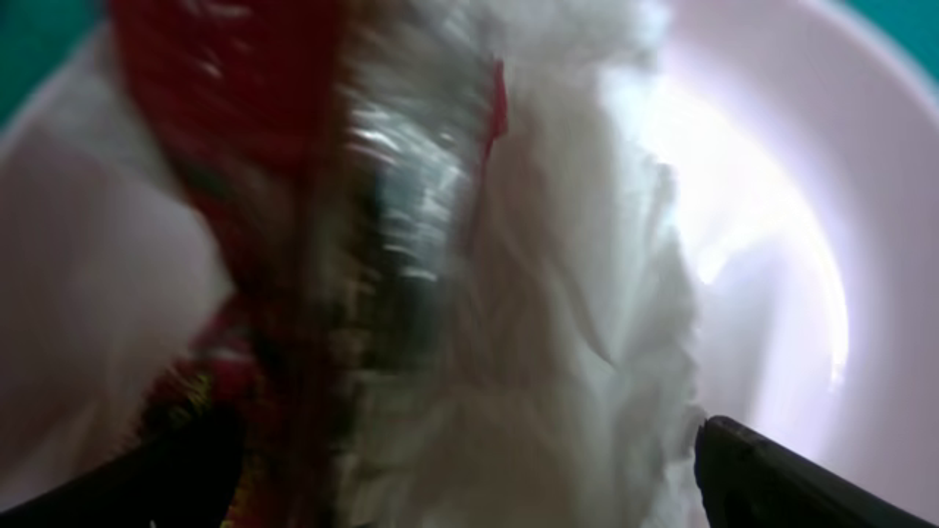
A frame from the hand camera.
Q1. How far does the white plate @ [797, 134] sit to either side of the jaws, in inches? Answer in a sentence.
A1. Seen from the wrist camera, the white plate @ [797, 134] is offset from the fingertips by 2.6 in to the right.

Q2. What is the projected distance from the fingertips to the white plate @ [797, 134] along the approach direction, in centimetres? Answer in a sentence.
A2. Measured along the approach axis, the fingertips are short of the white plate @ [797, 134] by 2.6 cm.

